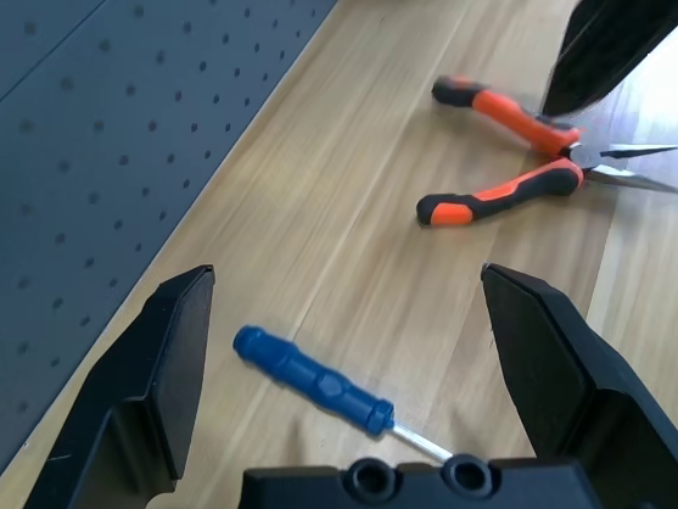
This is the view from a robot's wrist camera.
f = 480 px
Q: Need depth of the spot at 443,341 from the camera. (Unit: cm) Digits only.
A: 24.7
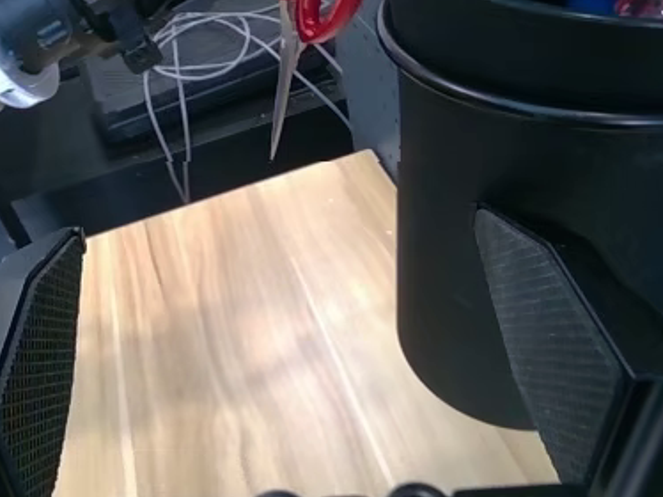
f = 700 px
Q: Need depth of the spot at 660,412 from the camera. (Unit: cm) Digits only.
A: 8.8
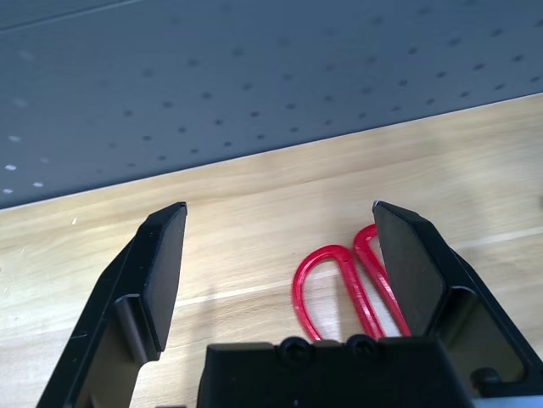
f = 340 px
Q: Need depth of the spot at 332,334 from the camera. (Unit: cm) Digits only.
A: 19.6
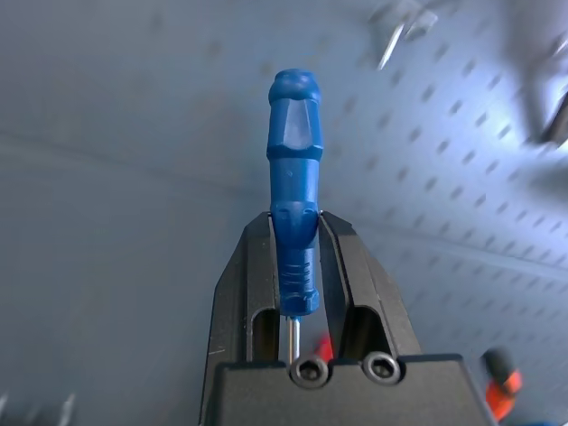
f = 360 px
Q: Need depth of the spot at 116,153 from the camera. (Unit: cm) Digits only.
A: 14.4
